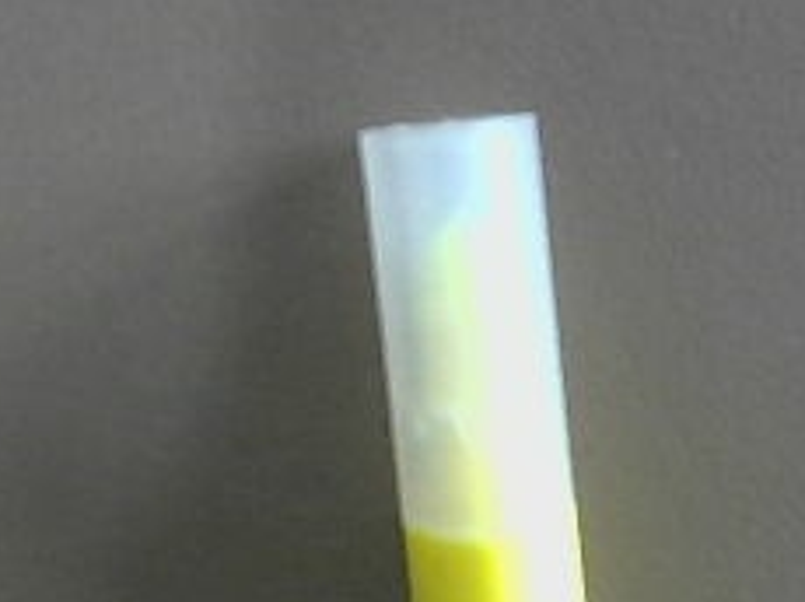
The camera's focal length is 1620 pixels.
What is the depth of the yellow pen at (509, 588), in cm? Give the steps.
True size: about 1.5 cm
Endpoints: (414, 598), (581, 581)
Size in pixels = sqrt((581 - 414)^2 + (598 - 581)^2) = 168 px
Depth = focal length * true size / size in pixels = 1620 * 1.5 / 168 = 14.5 cm
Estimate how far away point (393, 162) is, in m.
0.143
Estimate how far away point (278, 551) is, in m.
0.153
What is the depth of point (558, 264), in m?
0.151
